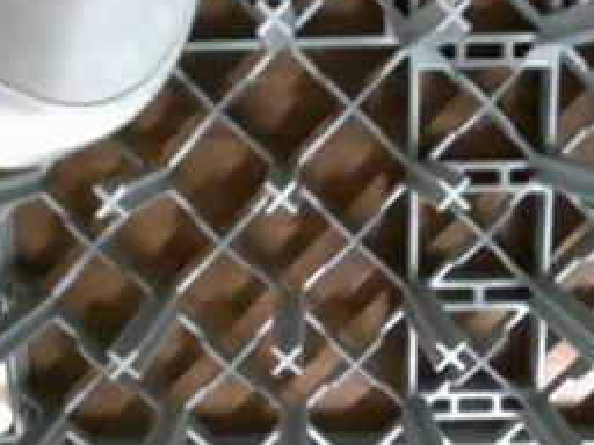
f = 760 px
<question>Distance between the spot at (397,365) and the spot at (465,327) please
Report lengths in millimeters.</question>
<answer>About 34 millimeters.</answer>
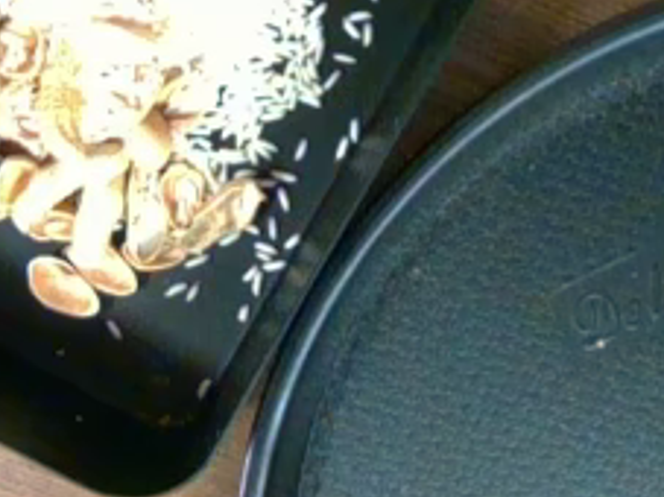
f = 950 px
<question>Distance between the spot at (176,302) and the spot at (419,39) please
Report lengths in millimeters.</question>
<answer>About 104 millimeters.</answer>
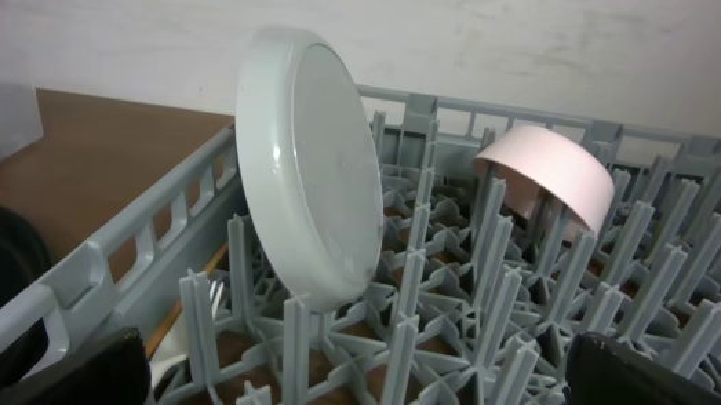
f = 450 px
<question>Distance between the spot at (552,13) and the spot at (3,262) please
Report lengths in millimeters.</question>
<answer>About 599 millimeters.</answer>
